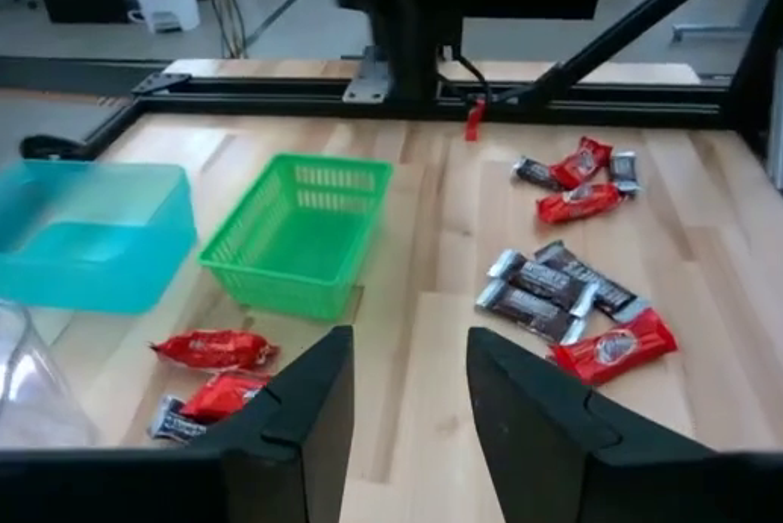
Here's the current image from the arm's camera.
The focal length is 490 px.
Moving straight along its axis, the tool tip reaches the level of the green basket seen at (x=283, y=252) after 31.3cm.
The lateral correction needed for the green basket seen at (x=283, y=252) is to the left.
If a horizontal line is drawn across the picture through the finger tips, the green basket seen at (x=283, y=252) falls above it.
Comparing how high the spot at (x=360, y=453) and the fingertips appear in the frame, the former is lower.
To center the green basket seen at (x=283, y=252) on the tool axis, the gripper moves 8.5cm to the left and 8.4cm down.
